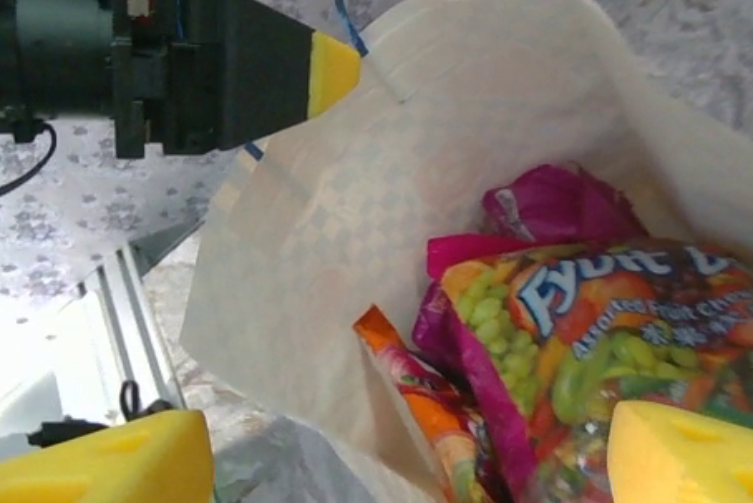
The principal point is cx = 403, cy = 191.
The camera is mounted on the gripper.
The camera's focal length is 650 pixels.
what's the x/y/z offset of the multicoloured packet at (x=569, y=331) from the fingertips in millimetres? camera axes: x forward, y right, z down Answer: [212, 77, 30]
